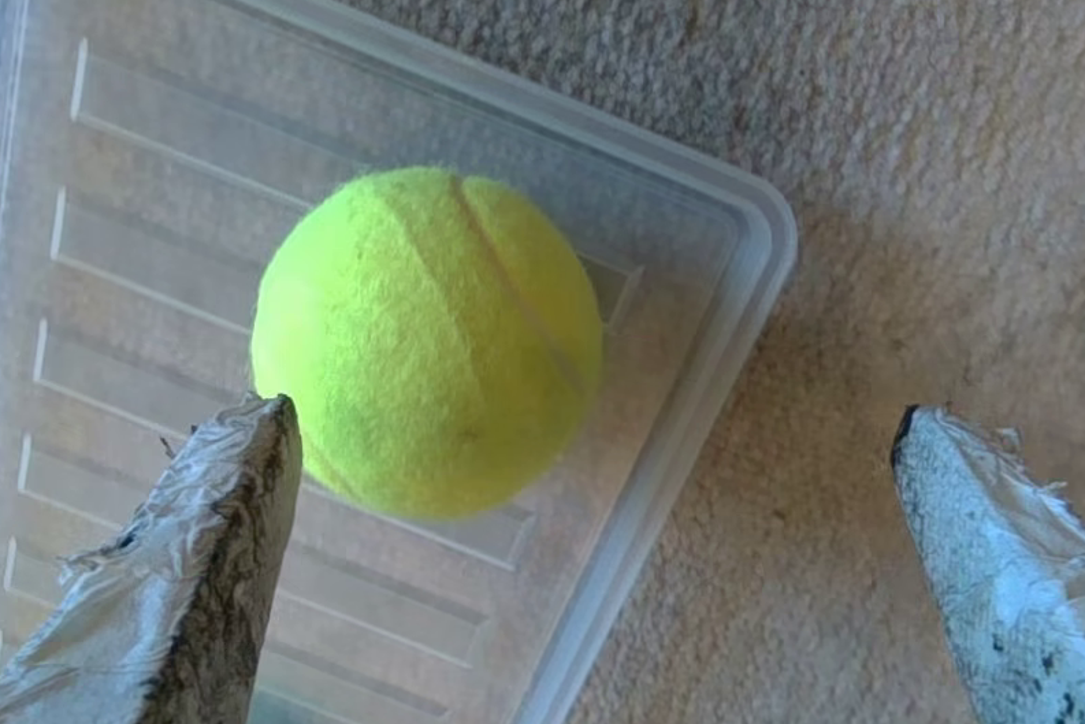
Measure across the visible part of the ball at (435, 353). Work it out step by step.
Actual size ≈ 6.1 cm
Opposite edges: (313, 210), (540, 476)
Size in the image = √((540 − 313)² + (476 − 210)²) = 350 px
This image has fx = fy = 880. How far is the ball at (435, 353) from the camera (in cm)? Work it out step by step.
Distance = focal length × actual size ÷ size in the image = 880 × 6.1 ÷ 350 = 15.3 cm
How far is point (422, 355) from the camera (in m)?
0.144
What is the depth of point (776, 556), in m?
0.216
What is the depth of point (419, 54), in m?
0.184
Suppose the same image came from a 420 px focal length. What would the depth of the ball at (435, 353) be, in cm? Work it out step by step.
Distance = focal length × actual size ÷ size in the image = 420 × 6.1 ÷ 350 = 7.3 cm
